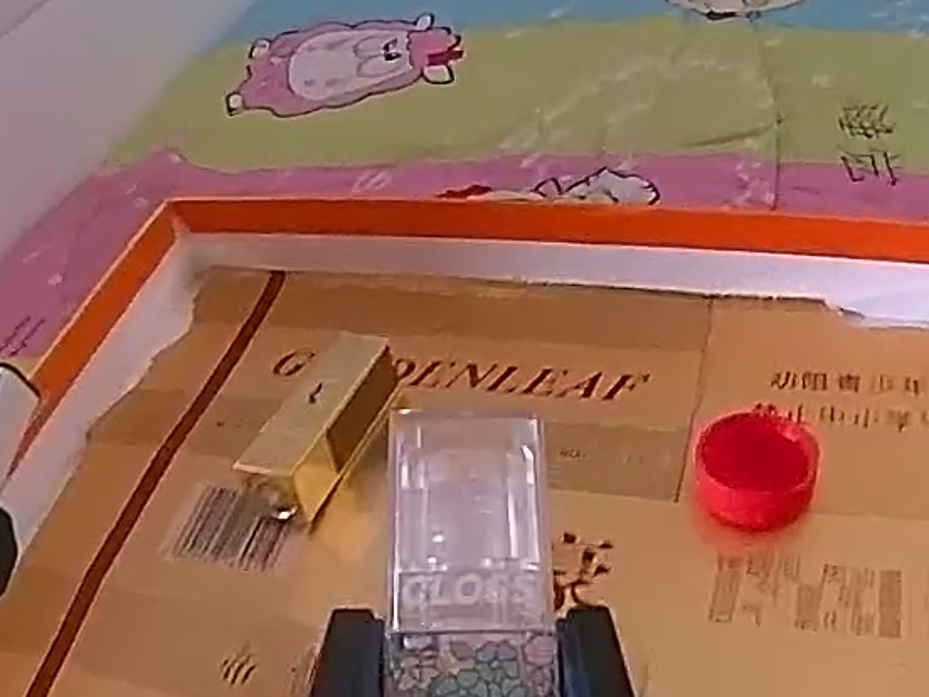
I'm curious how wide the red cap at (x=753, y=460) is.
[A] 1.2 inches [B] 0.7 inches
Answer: A
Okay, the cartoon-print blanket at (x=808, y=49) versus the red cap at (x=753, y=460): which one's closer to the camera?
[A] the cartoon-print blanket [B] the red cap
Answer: B
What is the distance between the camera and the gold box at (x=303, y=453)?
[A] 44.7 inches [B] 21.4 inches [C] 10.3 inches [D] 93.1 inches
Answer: C
